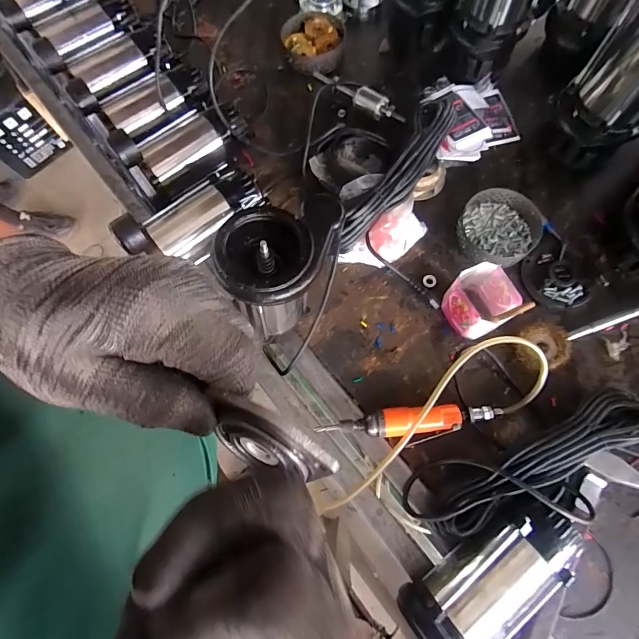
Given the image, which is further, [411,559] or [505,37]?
[505,37]

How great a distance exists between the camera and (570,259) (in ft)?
2.189

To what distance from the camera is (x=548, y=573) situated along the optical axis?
18.59 inches

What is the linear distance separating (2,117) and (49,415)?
67.19 inches

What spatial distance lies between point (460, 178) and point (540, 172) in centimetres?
14.9

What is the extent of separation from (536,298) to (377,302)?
268 mm

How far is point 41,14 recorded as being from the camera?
2.593ft

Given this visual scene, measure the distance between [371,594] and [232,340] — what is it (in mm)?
1370

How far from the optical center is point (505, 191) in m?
0.684

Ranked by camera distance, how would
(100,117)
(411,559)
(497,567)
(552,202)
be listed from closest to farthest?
(497,567)
(411,559)
(100,117)
(552,202)

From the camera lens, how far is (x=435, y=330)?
2.147 feet

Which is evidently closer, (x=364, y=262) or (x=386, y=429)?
(x=386, y=429)

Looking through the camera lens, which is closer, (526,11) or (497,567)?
(497,567)

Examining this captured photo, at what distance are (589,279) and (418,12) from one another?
24.14 inches

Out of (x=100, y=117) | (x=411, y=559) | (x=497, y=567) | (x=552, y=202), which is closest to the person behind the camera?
(x=497, y=567)

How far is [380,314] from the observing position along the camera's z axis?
666 mm

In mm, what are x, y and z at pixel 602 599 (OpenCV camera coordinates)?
(386, 383, 533)

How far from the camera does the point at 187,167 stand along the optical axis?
0.703m

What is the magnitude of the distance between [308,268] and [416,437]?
0.319 meters

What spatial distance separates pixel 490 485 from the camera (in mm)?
515

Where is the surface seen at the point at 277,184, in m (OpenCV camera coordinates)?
(-0.082, -0.260, 0.750)

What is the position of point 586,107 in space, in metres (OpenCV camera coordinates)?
(0.452, -0.358, 0.660)

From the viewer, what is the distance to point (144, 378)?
170mm
